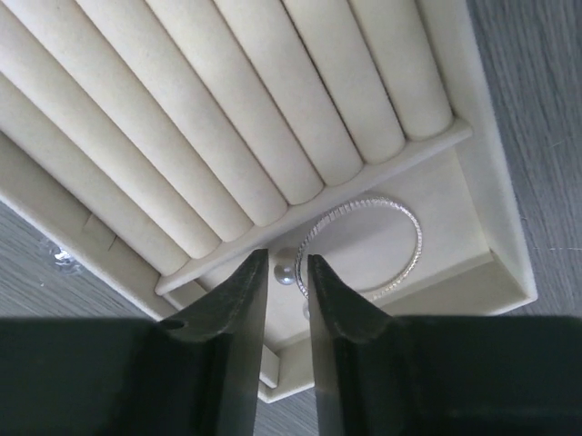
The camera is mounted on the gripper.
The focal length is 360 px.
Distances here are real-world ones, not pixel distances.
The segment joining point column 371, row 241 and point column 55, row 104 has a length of 12cm.
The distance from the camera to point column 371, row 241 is 15cm.
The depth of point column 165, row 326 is 7cm.
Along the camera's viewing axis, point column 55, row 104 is 10cm out.
